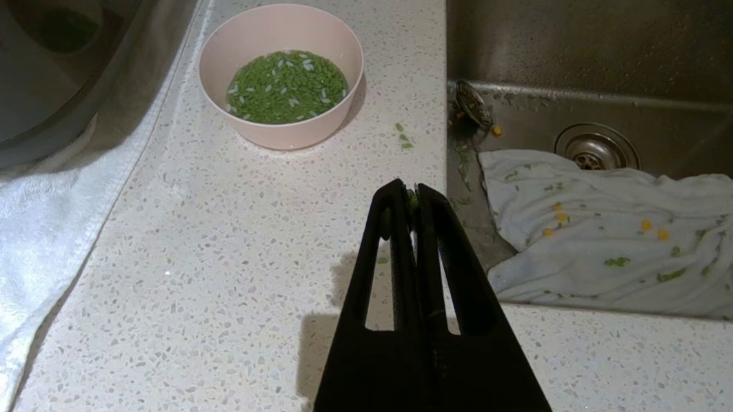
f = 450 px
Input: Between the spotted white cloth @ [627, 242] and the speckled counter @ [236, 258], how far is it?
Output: Roughly 45 centimetres.
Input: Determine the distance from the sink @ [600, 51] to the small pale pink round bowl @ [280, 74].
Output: Estimated: 43 centimetres.
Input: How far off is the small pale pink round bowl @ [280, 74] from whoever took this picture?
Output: Somewhere near 38 centimetres.
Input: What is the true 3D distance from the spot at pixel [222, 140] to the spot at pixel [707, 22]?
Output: It's about 57 centimetres.
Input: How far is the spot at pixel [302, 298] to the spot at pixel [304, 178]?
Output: Just about 9 centimetres.
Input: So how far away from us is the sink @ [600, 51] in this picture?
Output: Looks like 57 centimetres.
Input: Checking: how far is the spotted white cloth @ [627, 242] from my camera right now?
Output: About 52 centimetres.
